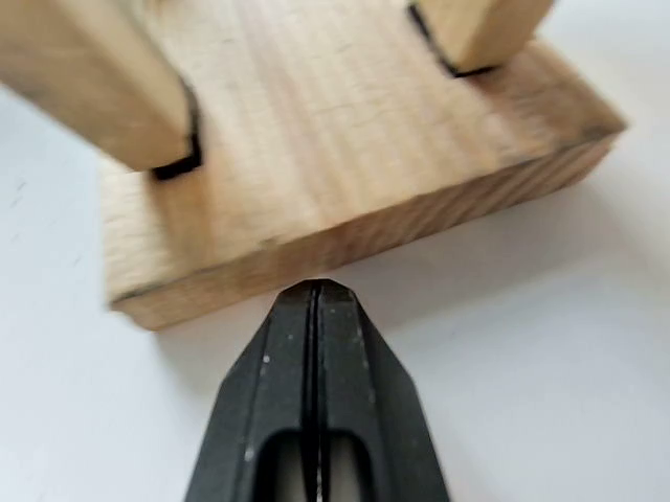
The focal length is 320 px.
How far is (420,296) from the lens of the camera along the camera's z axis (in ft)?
0.315

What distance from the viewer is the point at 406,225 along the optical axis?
0.092 metres

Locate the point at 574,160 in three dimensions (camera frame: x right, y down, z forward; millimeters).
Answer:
(72, -32, 92)

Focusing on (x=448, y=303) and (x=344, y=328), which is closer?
(x=344, y=328)

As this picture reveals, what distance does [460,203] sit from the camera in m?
0.092

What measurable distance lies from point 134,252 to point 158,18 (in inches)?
3.66

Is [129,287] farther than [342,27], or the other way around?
[342,27]

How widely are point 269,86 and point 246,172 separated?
0.033m

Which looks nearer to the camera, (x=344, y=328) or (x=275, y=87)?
(x=344, y=328)

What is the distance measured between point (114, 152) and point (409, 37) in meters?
0.096

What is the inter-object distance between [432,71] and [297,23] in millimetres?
50

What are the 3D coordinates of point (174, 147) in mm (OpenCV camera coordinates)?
(-40, -31, 82)

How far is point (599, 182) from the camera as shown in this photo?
10.7cm

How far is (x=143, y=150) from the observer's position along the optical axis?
0.261ft

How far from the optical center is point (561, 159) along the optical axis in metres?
0.089

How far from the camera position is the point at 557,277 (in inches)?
3.79

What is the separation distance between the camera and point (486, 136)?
0.087m

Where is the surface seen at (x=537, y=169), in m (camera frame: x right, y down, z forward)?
(0.060, -0.028, 0.090)

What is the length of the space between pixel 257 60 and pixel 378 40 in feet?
0.132

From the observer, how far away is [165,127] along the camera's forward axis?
76 mm
